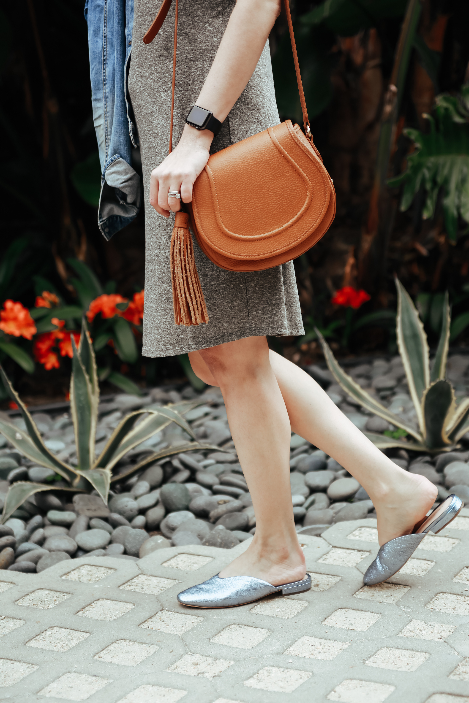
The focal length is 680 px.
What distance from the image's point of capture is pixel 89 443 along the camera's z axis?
2.36 m

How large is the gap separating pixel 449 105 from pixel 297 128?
7.60 ft

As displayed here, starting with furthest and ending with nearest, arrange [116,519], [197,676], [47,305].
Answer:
[47,305] > [116,519] > [197,676]

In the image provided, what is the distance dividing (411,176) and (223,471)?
1792mm

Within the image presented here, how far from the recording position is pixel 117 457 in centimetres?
242

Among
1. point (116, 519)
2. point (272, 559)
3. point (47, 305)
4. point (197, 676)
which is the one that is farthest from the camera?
point (47, 305)

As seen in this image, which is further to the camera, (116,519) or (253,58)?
(116,519)

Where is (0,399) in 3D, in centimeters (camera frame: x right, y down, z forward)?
(-119, 25, 348)

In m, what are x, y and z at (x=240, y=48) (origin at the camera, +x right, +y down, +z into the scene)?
(0.01, -0.58, 1.30)

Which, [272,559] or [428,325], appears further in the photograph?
[428,325]

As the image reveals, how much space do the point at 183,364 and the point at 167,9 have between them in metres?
2.42

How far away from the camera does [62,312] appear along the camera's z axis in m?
3.60

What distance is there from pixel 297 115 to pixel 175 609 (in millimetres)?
3154

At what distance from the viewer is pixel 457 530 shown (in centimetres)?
181

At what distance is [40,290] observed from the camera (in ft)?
13.1

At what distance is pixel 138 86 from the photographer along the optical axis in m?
1.44

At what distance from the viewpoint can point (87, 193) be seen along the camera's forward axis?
403cm

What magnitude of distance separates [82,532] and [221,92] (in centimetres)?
133

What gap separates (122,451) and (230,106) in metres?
1.44

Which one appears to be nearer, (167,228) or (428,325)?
(167,228)

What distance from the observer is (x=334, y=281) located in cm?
457

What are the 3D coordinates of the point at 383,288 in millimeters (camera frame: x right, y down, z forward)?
(913, -387, 4188)

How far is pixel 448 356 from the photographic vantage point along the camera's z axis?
384cm
